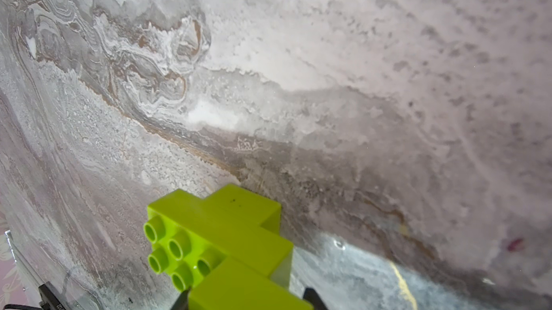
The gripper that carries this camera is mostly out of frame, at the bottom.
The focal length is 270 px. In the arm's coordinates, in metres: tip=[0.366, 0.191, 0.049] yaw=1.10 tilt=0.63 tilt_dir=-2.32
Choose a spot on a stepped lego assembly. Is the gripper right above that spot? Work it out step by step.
Stepped lego assembly: at (225, 233)
Where the gripper would land: (294, 247)
Error right in the picture ≈ -0.015 m
Error up in the picture ≈ 0.018 m
Picture right, in the arm's axes = (cos(yaw), sin(yaw)) = (cos(1.10), sin(1.10)) = (0.454, 0.891)
Picture up, in the arm's axes = (-sin(yaw), cos(yaw)) = (-0.891, 0.454)
Move = error right × picture right + error up × picture up = -0.015 × (0.454, 0.891) + 0.018 × (-0.891, 0.454) = (-0.023, -0.005) m
Goal = tip + move = (0.366, 0.191) + (-0.023, -0.005) = (0.343, 0.186) m
Distance to move = √((-0.023)² + (-0.005)²) = 0.024 m
Lined up (within 0.02 m)? 0.024 ≥ 0.02, so no
